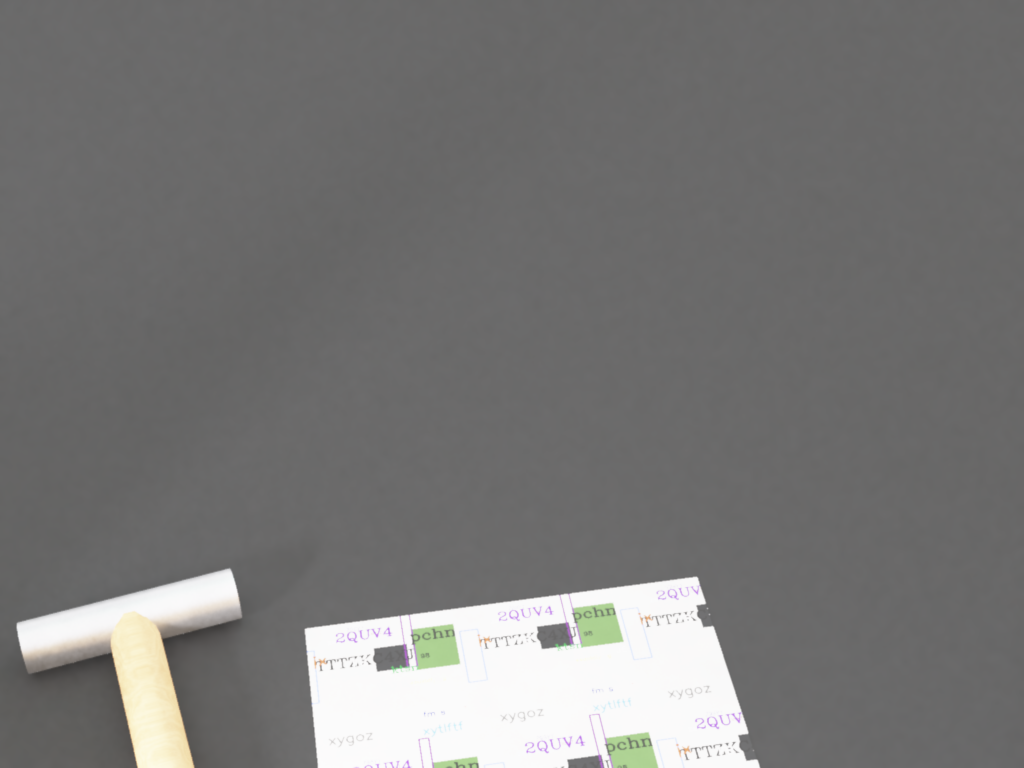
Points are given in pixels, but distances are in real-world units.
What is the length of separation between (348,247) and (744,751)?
1.531 feet

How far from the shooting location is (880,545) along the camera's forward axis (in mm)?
942

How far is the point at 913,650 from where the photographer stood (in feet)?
2.908

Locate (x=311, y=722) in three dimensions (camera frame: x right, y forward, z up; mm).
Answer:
(-100, 856, -168)

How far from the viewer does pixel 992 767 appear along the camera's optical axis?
83.2cm

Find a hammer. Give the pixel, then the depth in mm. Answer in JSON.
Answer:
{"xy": [137, 652], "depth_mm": 858}

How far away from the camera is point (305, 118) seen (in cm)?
126.8

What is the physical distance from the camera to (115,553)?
94.4cm

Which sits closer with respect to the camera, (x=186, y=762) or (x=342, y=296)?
(x=186, y=762)

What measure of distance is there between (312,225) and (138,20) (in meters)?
0.322

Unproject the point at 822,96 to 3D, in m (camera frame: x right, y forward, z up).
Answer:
(0.231, 1.282, 0.214)

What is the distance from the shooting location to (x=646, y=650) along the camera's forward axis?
888 mm

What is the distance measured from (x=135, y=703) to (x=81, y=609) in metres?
0.069

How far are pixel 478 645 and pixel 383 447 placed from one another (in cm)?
16.0

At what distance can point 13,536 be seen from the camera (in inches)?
37.56

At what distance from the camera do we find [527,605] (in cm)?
91.2

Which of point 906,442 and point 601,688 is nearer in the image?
point 601,688

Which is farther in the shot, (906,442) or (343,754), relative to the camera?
(906,442)
